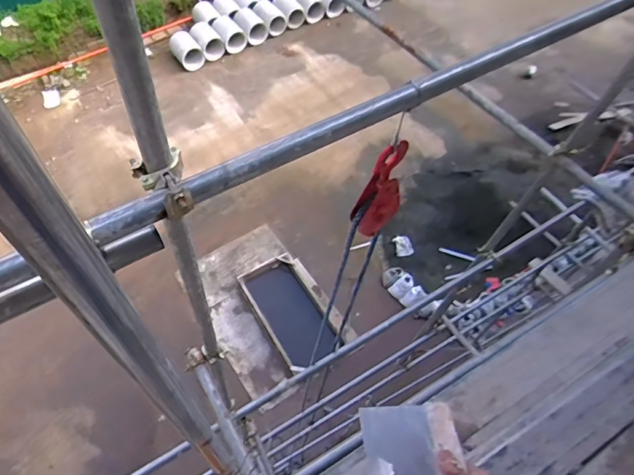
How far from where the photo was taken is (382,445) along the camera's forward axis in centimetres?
59.0

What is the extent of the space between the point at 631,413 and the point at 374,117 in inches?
54.61

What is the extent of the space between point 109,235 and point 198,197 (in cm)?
15.4

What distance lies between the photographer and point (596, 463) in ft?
4.880

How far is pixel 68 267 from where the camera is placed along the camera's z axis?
33.9cm

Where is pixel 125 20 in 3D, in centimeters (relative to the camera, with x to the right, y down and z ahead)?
(-22.7, -25.6, 52.1)

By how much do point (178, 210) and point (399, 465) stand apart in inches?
19.17

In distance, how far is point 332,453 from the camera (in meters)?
1.429

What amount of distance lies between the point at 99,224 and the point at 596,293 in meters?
1.836

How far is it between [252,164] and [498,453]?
3.996 ft

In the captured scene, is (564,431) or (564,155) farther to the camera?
(564,155)

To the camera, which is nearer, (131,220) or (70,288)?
(70,288)

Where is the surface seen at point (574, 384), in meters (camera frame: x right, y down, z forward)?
(0.836, 0.482, 1.574)

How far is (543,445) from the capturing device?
4.887 ft

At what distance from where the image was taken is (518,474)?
4.686ft

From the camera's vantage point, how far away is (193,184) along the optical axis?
0.739m

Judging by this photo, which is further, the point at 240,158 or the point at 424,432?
the point at 240,158

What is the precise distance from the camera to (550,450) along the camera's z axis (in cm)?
148.6

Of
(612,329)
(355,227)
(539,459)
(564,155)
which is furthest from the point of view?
(564,155)

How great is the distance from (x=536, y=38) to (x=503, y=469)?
120.6 centimetres

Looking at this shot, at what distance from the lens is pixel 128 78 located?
0.585 meters

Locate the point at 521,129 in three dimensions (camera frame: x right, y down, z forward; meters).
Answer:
(0.988, -0.528, 2.322)

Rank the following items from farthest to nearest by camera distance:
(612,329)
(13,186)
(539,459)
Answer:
(612,329), (539,459), (13,186)
